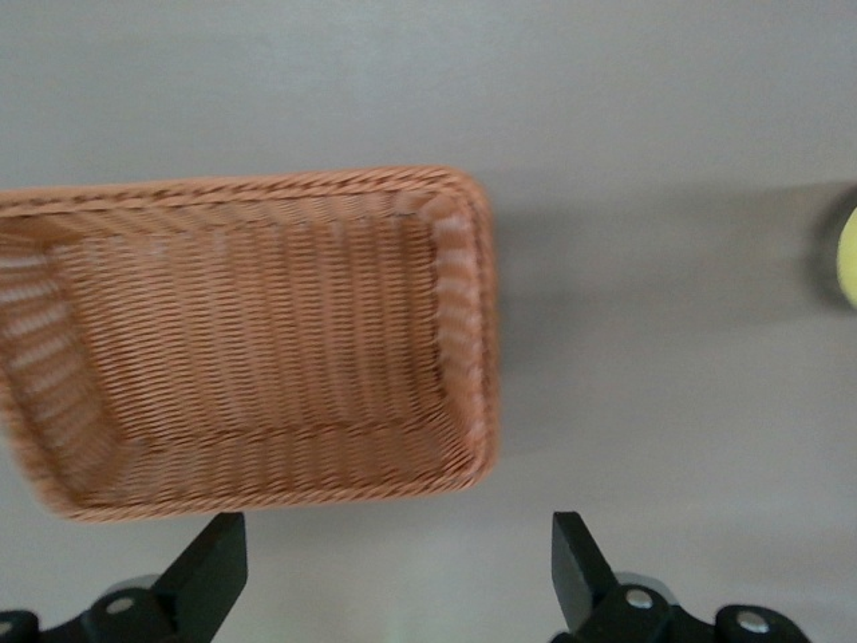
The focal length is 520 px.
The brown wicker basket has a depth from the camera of 402 mm.
